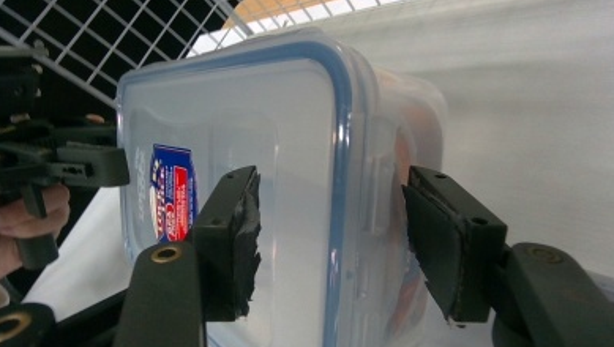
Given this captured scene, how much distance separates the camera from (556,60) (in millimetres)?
152

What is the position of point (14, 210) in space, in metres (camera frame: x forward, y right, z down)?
(0.225, -0.196, 0.025)

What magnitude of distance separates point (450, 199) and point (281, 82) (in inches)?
2.14

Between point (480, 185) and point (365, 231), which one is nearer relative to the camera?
point (365, 231)

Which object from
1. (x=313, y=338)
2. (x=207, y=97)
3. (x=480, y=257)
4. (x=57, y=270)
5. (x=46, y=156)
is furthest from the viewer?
(x=57, y=270)

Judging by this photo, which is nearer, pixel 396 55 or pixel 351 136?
pixel 351 136

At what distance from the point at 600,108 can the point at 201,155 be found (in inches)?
6.42

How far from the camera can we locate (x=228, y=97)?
127mm

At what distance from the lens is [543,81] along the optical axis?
0.151 meters

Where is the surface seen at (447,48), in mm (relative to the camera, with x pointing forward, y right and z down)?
(194, 79, -71)

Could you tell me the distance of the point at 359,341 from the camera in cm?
9.1

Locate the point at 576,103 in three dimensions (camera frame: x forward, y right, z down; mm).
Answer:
(139, 109, -28)

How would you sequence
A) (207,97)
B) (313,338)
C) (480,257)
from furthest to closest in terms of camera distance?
(207,97), (313,338), (480,257)

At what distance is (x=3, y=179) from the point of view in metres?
0.185

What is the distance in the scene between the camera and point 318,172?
0.291 feet

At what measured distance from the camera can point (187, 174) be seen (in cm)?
16.5

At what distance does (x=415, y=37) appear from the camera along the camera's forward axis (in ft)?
0.710

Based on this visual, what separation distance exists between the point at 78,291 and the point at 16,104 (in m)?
0.235

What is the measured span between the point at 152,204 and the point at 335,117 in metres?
0.144

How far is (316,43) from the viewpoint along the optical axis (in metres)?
0.088

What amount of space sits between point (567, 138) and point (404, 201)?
0.278 ft

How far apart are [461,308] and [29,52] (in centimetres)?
28.4
